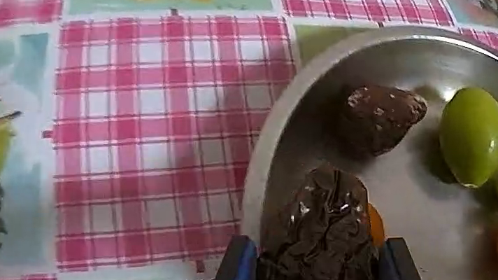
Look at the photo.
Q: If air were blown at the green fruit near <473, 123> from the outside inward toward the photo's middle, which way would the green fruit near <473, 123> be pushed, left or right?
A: left
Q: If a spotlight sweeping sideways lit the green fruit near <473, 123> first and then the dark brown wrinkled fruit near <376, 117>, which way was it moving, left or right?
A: left
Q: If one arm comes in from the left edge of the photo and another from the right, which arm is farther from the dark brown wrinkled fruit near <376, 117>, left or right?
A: left
